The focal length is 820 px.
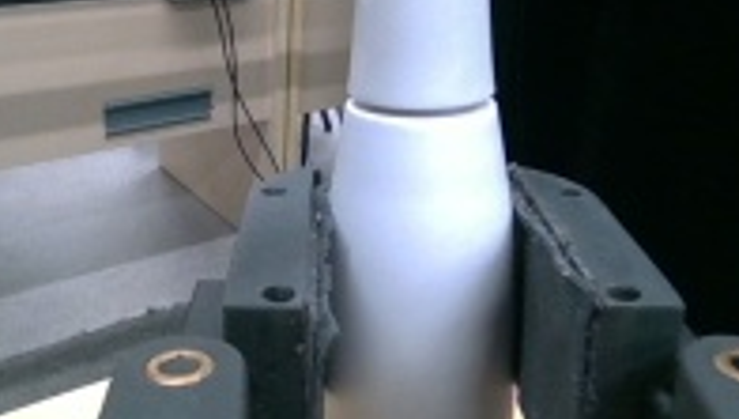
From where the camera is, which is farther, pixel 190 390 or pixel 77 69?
pixel 77 69

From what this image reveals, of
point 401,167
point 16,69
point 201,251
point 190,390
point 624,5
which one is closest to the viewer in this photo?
point 190,390

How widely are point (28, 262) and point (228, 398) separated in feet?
5.78

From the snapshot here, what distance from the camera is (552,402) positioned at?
8.8 centimetres

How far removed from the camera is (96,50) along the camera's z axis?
136.0 centimetres

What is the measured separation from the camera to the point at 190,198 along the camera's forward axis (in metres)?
2.00

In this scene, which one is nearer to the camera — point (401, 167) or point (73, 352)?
point (401, 167)

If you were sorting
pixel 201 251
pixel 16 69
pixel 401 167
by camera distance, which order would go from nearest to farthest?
pixel 401 167 < pixel 16 69 < pixel 201 251

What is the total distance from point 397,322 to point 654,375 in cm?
2.8

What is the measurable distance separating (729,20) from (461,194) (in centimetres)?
93.9

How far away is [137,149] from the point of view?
2.24m

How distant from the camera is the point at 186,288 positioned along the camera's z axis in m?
1.64

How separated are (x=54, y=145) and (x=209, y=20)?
35.1cm

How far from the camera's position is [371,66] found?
92 millimetres

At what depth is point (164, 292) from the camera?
1625 mm

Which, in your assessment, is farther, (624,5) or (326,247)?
(624,5)

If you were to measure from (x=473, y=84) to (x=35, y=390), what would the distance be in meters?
1.41

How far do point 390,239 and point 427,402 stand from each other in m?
0.02

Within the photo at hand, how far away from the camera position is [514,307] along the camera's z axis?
4.03 inches

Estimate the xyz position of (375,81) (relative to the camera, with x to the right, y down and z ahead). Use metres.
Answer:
(0.000, -0.014, 0.091)

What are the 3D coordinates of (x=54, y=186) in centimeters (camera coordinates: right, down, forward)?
(-78.8, -5.7, 200.5)

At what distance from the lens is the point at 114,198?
1.97 metres

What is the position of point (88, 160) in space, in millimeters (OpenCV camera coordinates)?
(-753, -131, 2151)
